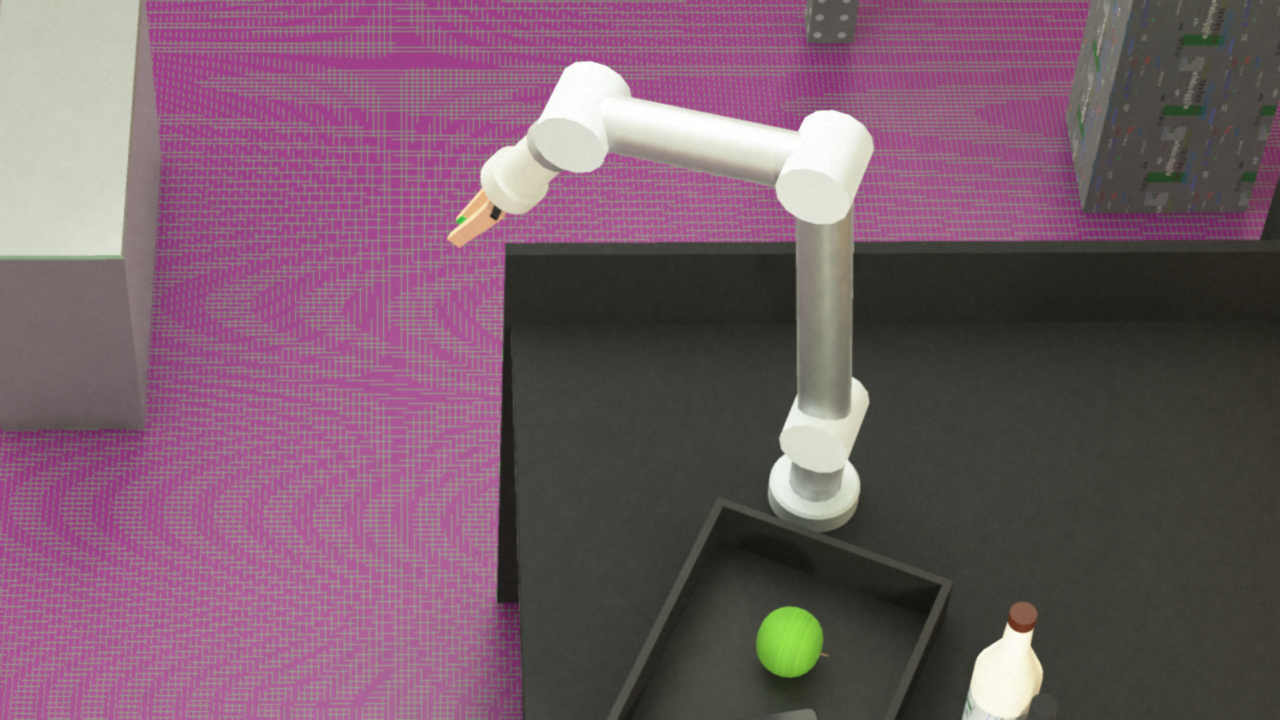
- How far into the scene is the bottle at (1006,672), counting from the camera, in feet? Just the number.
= 11.4
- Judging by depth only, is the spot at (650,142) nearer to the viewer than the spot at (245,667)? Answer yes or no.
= yes
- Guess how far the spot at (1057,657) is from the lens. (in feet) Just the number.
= 12.3
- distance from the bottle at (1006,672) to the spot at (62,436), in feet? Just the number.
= 5.8
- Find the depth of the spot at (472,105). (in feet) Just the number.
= 16.9
